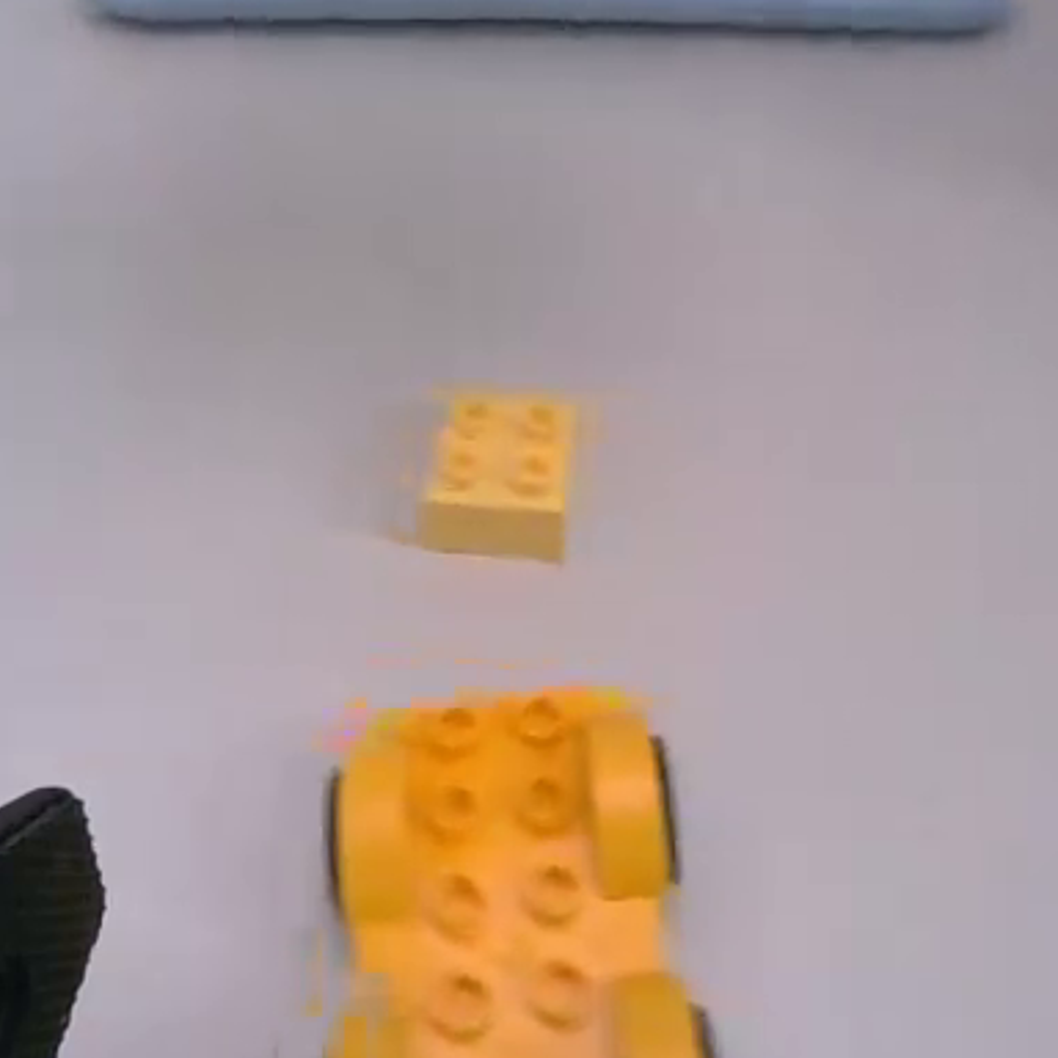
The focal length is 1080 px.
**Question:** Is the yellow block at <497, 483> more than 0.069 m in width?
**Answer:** no

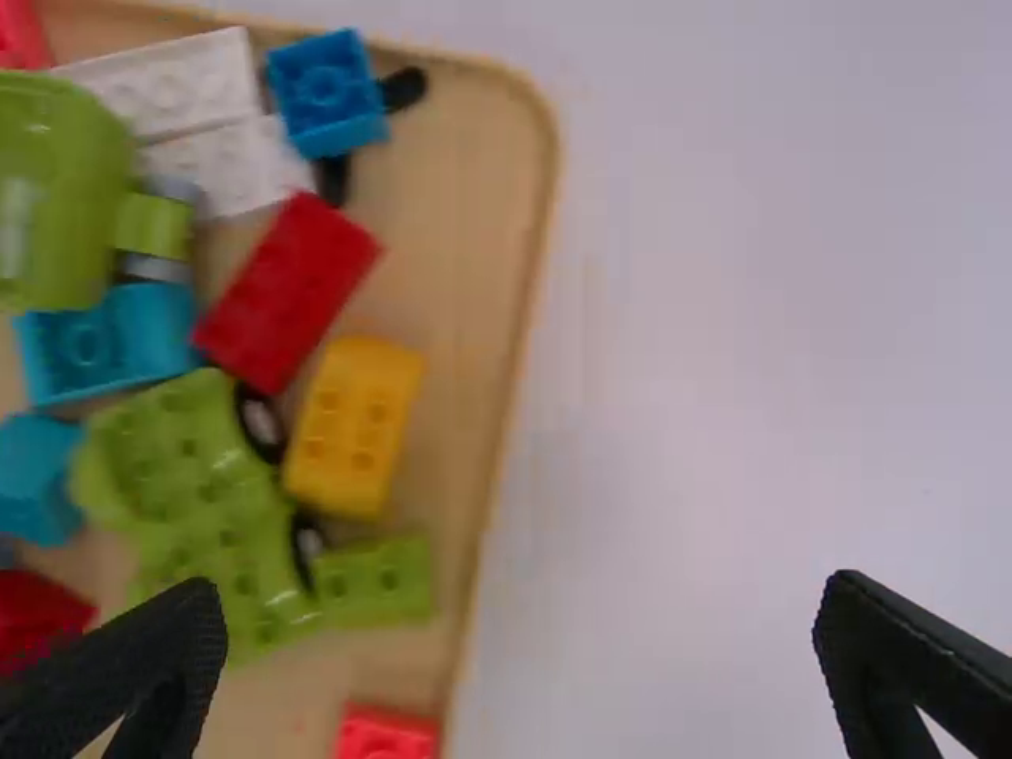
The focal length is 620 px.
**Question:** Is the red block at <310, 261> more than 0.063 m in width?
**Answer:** no

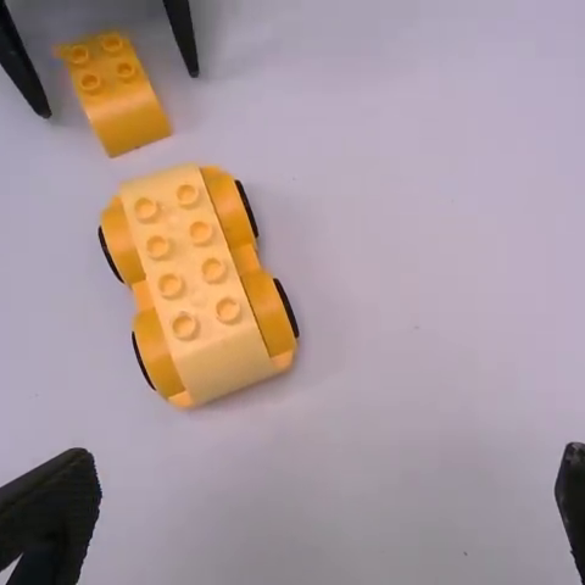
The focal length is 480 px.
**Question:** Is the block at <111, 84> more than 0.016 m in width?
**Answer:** yes

